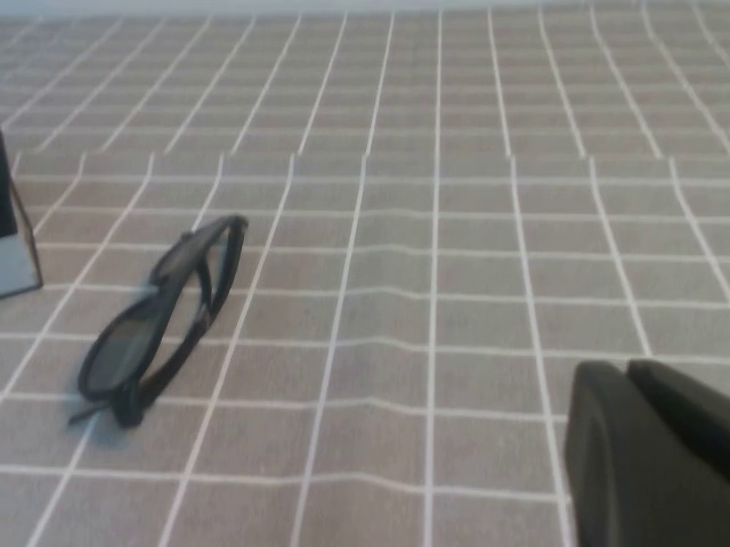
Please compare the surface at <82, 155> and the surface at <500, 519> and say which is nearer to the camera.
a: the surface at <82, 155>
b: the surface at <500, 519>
b
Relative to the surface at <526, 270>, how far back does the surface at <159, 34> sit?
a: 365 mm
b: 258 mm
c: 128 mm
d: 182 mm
a
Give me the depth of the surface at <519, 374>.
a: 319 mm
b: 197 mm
a
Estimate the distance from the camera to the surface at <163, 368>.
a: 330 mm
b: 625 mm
a
